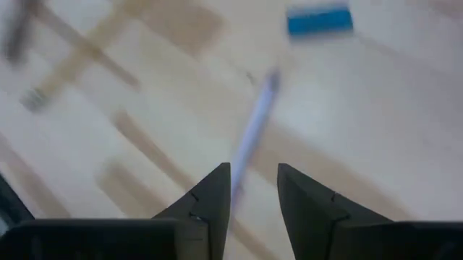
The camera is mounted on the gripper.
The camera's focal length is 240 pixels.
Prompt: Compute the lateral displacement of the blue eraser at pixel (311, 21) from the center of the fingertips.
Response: Just about 5.2 centimetres to the right.

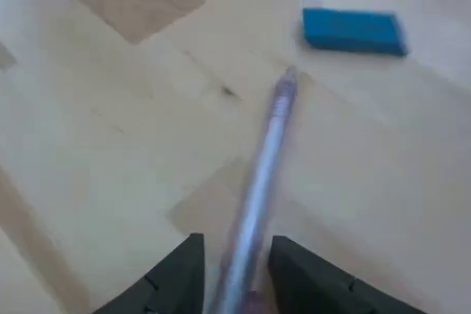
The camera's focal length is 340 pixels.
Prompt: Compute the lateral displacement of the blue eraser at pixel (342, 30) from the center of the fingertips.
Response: Just about 4.7 centimetres to the right.

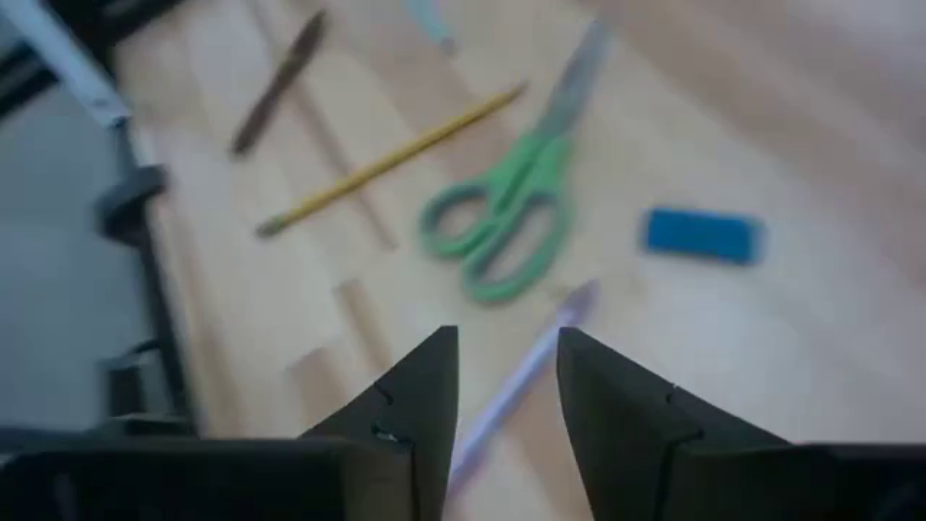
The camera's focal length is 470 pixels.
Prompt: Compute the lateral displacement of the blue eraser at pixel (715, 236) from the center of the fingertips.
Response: Just about 10.4 centimetres to the right.

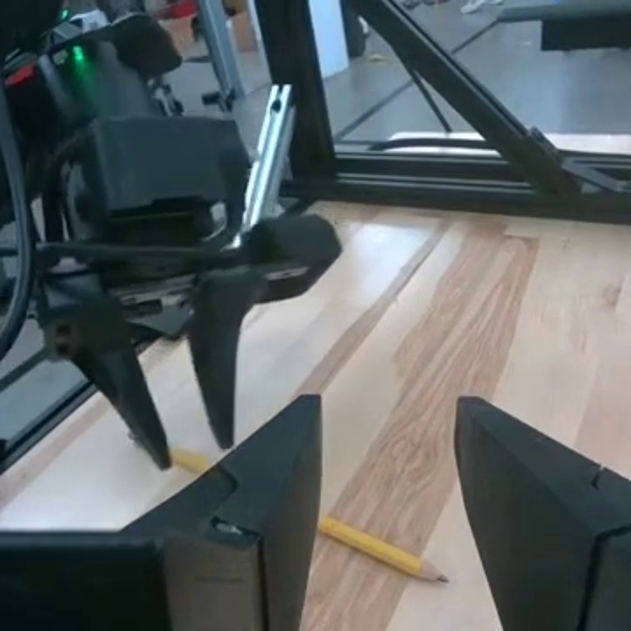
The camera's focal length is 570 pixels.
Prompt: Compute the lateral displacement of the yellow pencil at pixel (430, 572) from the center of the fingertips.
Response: Just about 2.6 centimetres to the right.

